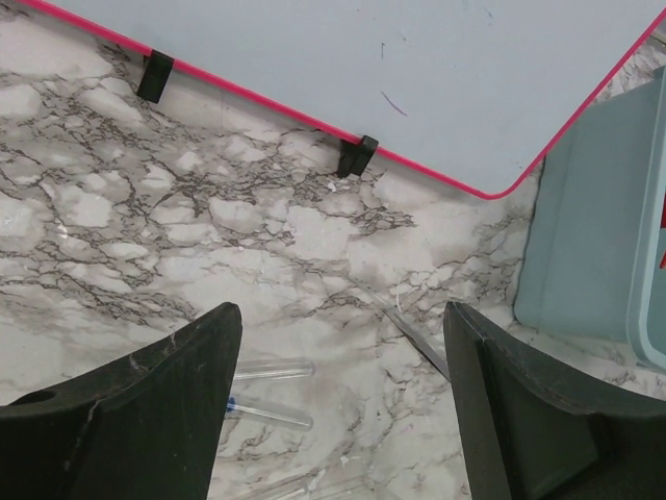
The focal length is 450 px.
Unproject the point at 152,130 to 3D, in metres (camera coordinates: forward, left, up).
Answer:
(0.307, 0.119, 0.079)

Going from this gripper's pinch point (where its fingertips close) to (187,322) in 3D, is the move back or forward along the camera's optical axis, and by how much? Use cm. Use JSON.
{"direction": "forward", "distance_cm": 16.3}

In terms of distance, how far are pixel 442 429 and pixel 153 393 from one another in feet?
1.263

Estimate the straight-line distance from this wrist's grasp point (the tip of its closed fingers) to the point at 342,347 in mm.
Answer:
227

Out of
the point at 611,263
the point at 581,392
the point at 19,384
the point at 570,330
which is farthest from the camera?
the point at 570,330

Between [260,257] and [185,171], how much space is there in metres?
0.079

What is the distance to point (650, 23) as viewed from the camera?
0.319 meters

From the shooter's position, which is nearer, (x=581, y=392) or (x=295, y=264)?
(x=581, y=392)

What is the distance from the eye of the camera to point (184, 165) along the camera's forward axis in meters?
0.316

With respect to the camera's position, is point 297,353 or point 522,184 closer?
point 297,353

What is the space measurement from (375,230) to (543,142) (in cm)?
16.6

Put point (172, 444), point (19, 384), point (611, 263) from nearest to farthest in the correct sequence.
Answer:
point (172, 444), point (19, 384), point (611, 263)

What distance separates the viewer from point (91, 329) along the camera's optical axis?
28.4 centimetres

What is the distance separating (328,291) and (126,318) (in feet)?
0.478

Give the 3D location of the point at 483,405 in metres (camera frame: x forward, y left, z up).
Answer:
(0.102, -0.035, -0.036)

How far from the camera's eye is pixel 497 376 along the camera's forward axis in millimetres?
91

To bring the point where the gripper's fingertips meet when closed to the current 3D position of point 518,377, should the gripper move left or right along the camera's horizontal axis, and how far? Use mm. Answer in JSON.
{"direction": "right", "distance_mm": 31}

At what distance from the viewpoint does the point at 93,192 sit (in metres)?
0.288

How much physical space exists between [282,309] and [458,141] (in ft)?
0.643

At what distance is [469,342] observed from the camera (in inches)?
4.44

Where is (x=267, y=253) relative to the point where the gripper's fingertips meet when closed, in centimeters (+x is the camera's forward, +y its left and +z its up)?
(19.2, 5.2, 1.8)

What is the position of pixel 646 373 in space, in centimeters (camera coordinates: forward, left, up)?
(60.4, -44.8, -17.6)

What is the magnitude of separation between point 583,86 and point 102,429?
0.397m

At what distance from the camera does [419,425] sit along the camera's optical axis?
403 mm

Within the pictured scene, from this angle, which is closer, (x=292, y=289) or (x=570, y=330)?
(x=292, y=289)

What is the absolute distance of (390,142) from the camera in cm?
35.4

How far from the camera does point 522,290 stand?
463 millimetres
